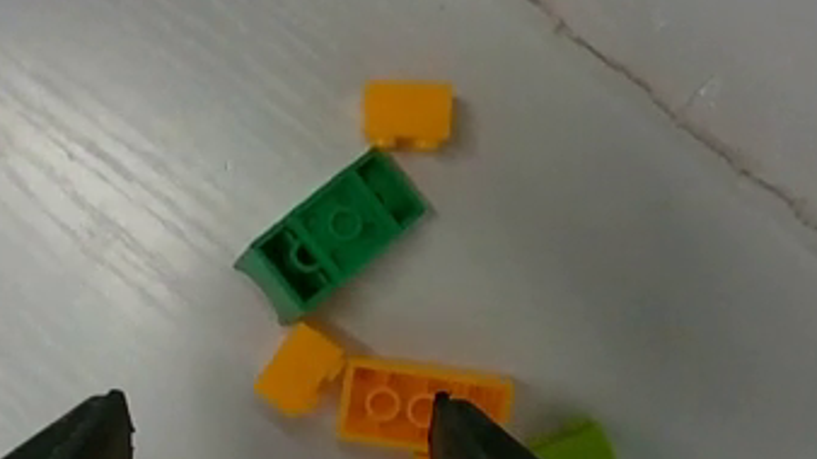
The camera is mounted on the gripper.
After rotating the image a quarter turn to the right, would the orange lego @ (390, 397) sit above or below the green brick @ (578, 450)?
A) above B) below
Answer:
A
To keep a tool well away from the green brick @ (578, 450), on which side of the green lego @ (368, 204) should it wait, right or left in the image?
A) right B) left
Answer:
B
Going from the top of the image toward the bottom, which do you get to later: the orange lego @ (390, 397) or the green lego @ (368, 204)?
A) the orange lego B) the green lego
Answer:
A
